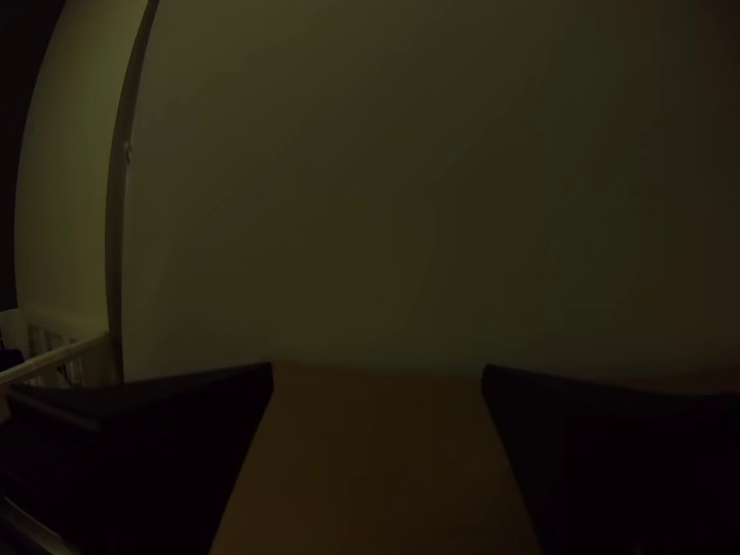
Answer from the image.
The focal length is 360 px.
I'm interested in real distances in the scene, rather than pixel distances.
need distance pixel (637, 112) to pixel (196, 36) 90.5 cm
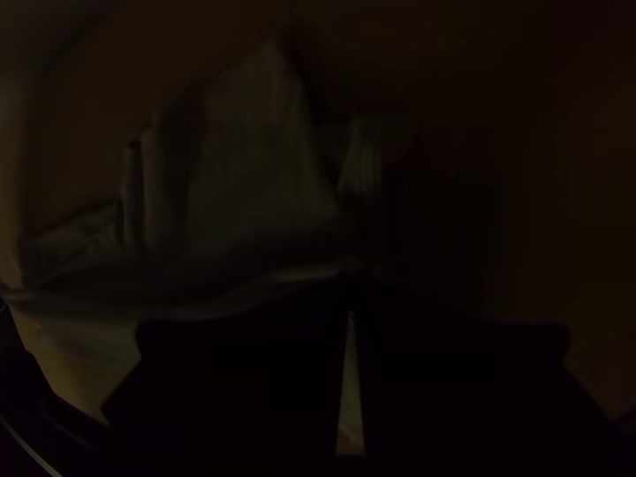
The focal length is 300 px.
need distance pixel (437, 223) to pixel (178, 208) 14.7 cm
